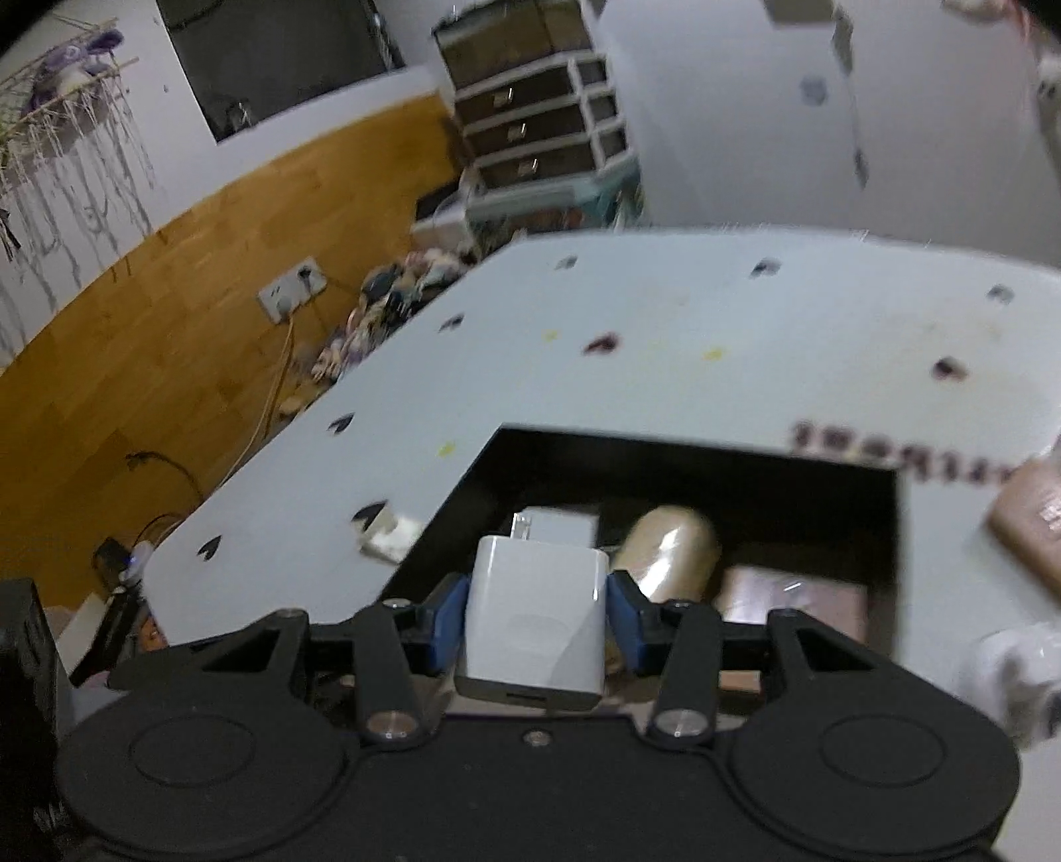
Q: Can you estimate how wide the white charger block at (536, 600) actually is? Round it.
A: 4 cm
